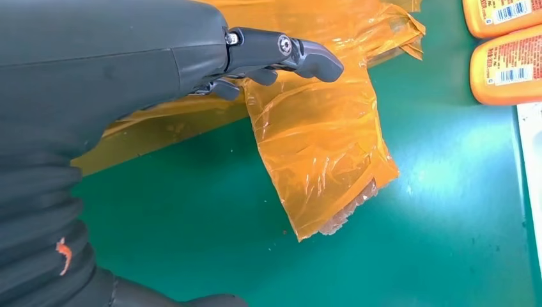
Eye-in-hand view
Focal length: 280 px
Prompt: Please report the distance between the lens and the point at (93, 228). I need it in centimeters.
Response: 14.9

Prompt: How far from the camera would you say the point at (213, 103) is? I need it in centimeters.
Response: 18.0

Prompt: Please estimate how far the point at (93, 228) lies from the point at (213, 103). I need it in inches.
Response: 3.9

